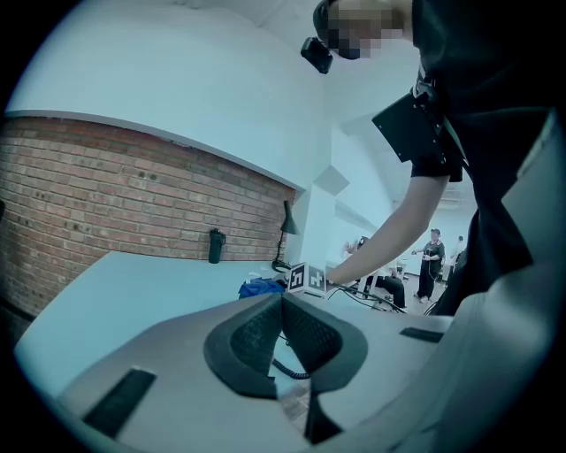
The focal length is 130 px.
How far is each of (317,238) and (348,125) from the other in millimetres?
1188

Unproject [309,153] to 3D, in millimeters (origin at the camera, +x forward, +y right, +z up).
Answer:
(1108, 232, 653)

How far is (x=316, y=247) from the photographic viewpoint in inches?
45.82

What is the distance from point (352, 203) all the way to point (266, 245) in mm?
1298

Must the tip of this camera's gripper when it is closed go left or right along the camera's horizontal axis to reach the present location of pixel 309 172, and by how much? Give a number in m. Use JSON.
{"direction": "right", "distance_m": 0.220}

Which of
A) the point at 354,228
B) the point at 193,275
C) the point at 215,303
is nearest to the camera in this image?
the point at 215,303

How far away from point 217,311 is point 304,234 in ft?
3.34

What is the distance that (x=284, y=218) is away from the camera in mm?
1186

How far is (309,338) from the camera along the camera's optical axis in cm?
7.0

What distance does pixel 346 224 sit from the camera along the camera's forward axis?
6.184 feet

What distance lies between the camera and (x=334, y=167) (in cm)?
101.8

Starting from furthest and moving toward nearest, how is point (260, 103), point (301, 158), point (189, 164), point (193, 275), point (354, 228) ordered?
point (354, 228) → point (301, 158) → point (260, 103) → point (189, 164) → point (193, 275)

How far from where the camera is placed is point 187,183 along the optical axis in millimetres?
669

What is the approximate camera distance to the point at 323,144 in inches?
42.30

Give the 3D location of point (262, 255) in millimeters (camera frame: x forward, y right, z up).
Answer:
(1072, -173, -243)

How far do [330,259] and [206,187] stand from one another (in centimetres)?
152.6

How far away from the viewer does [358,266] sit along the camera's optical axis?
0.32m

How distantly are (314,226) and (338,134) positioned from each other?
91.1 centimetres

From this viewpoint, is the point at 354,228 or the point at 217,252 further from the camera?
the point at 354,228

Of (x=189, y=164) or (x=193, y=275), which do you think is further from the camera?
(x=189, y=164)

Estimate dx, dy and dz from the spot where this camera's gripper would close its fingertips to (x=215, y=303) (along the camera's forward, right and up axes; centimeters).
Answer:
(28.7, -24.4, -21.6)

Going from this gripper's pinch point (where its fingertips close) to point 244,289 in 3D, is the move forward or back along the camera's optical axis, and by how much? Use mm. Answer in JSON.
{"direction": "forward", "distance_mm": 244}

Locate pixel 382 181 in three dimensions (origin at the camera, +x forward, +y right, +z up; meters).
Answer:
(2.691, 2.377, 1.056)

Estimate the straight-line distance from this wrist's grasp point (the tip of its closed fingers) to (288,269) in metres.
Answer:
0.90

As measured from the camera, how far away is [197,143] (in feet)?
1.90

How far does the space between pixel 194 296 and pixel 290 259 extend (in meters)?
0.82

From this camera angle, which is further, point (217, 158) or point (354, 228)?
point (354, 228)
